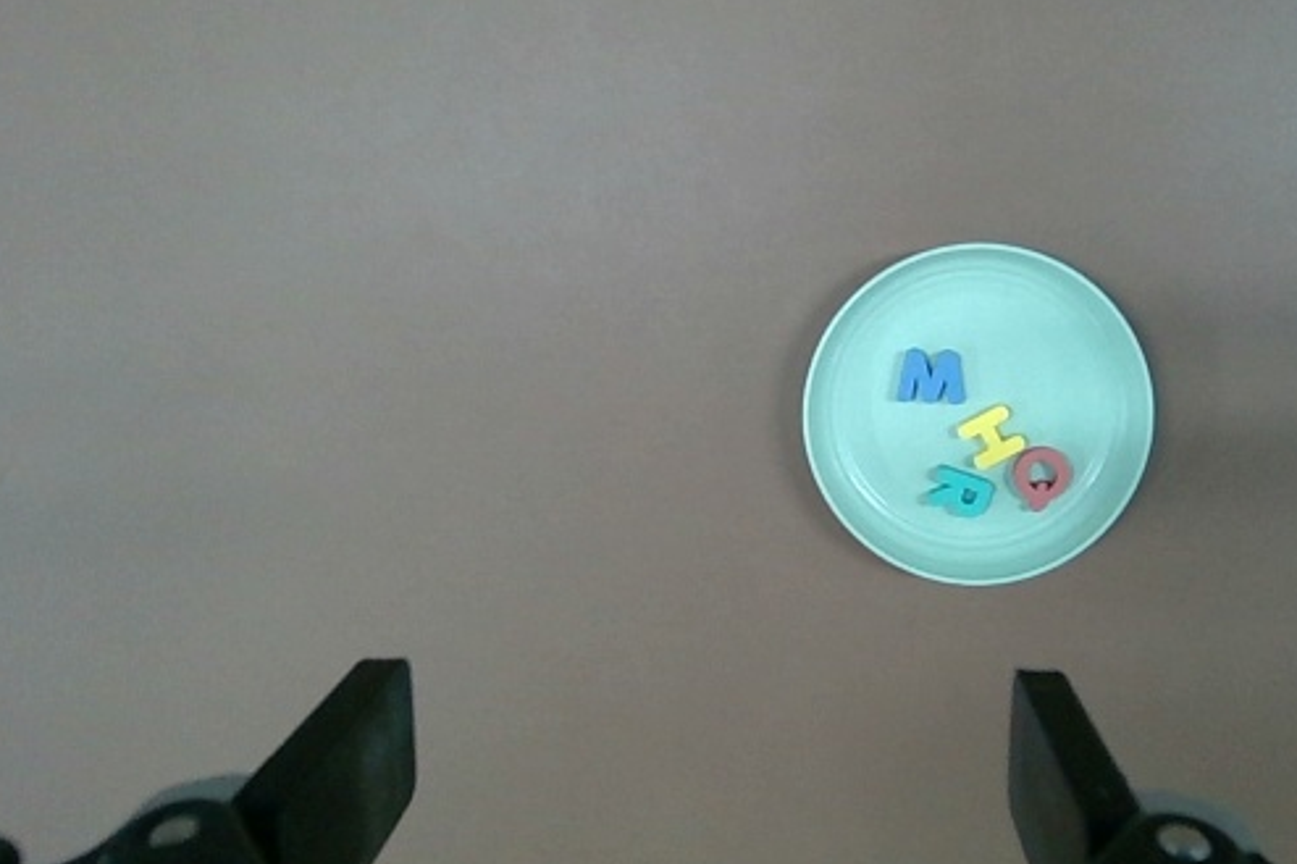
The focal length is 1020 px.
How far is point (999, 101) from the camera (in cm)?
58.8
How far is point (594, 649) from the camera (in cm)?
64.4
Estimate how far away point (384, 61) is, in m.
0.611
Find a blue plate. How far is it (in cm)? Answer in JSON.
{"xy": [1046, 350], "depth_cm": 59.7}
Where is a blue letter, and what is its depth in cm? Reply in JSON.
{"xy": [930, 379], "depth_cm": 60.1}
